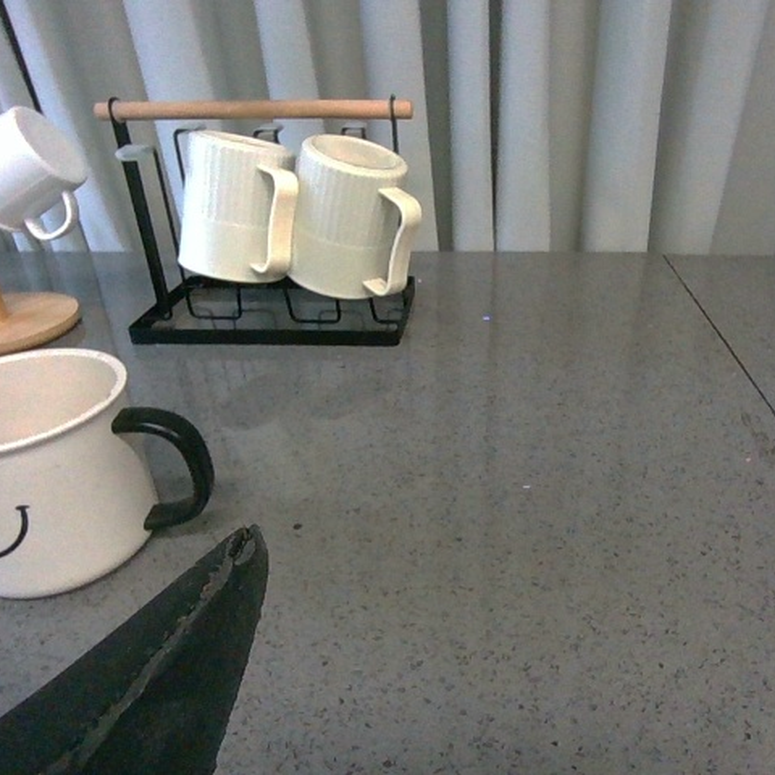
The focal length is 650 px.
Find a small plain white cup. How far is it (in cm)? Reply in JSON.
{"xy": [239, 186], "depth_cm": 44.2}
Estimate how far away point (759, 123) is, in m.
0.67
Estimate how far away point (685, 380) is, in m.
0.46
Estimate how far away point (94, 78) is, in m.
0.68
